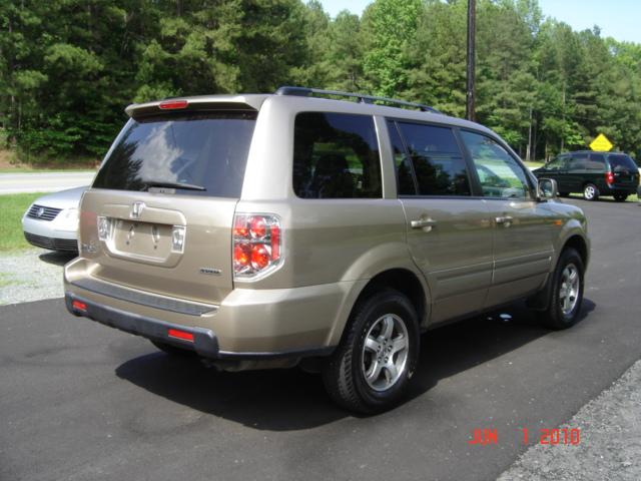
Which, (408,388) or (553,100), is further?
(553,100)

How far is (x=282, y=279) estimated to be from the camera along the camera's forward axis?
325cm

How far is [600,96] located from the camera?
260ft

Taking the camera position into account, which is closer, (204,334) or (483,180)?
(204,334)

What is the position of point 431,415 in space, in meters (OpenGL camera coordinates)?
(0.69, -1.09, -3.90)

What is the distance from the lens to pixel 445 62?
6297cm

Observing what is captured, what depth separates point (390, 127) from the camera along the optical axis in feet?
13.5

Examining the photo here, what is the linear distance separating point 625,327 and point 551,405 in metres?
2.49

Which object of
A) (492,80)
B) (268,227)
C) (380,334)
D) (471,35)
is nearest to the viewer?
(268,227)

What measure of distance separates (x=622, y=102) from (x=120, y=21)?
65.1m

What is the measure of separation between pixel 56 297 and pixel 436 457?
5018mm

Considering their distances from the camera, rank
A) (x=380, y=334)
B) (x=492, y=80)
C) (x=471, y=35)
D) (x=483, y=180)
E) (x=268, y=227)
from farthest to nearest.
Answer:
1. (x=492, y=80)
2. (x=471, y=35)
3. (x=483, y=180)
4. (x=380, y=334)
5. (x=268, y=227)

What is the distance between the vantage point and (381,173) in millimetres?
3930

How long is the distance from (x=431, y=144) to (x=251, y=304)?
6.48ft

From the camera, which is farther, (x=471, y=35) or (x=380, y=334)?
(x=471, y=35)

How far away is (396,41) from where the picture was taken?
70.8m

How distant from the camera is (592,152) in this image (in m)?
24.6

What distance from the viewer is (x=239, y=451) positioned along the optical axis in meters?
3.36

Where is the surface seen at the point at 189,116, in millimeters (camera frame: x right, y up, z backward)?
(-789, 747, -3756)

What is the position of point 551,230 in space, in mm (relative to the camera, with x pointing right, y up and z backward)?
(2069, 85, -5574)

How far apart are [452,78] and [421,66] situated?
17.2 feet

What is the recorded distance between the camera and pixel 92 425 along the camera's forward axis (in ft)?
12.0

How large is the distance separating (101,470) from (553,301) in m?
4.24
